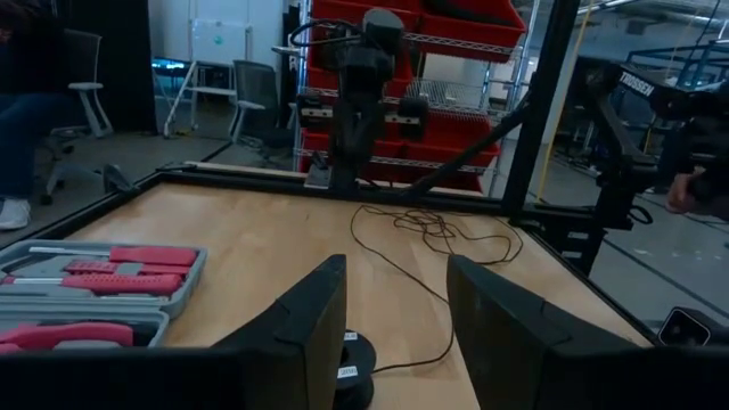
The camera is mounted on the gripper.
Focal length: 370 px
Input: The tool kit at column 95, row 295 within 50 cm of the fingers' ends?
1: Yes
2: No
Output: 1: Yes
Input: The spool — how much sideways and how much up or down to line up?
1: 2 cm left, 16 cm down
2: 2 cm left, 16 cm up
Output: 1: 2 cm left, 16 cm down
